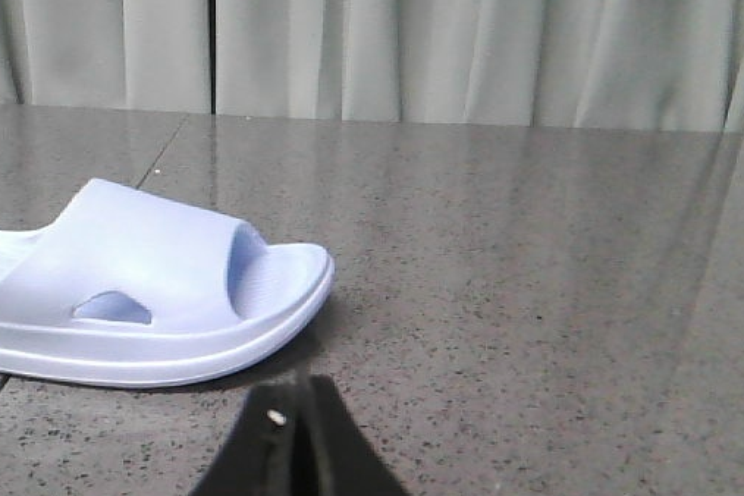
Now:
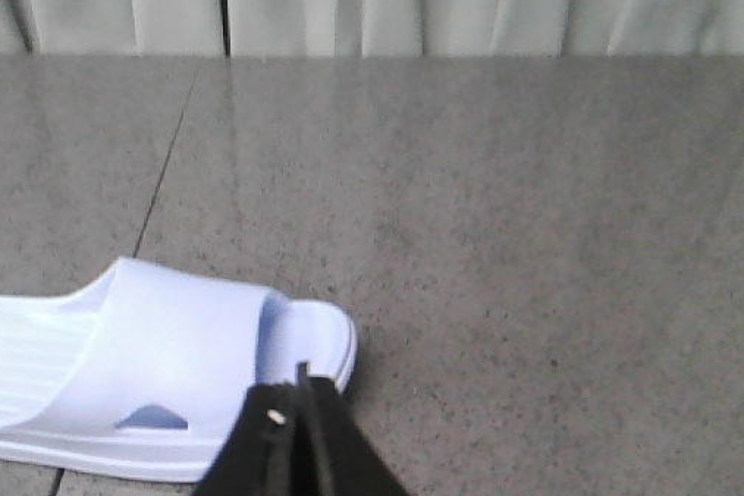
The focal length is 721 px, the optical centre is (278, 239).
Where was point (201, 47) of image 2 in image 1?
[188, 107]
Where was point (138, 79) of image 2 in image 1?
[125, 125]
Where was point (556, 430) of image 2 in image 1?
[546, 365]
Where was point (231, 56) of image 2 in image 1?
[216, 114]
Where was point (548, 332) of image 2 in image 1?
[531, 296]
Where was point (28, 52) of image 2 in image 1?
[19, 103]
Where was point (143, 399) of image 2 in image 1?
[103, 285]
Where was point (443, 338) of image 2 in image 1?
[424, 297]
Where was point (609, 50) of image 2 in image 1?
[576, 124]
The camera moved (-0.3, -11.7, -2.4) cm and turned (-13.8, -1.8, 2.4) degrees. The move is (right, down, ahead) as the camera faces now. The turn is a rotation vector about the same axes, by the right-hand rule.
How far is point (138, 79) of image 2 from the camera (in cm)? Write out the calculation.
Same point in image 1: (125, 125)
Lens distortion: small
With the camera's turn undone = (125, 125) rotated by (13.8, 1.8, -2.4) degrees = (130, -56)
Shift in y = -56 - 79 = -135 px
Pixels from centre = -56 - 239 = -295 px
Depth = (focal length * move down - pixels from centre * move ahead) / shift = (721 * (-11.7) - (-295) * (-2.4)) / (-135) = (-8435.7 - 708) / (-135) = -9143.7 / (-135) = 67.7 cm
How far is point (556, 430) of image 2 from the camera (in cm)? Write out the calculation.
Same point in image 1: (546, 365)
Lens distortion: small
With the camera's turn undone = (546, 365) rotated by (13.8, 1.8, -2.4) degrees = (570, 179)
Shift in y = 179 - 430 = -251 px
Pixels from centre = 179 - 239 = -60 px
Depth = (focal length * move down - pixels from centre * move ahead) / shift = (721 * (-11.7) - (-60) * (-2.4)) / (-251) = (-8435.7 - 144) / (-251) = -8579.7 / (-251) = 34.2 cm
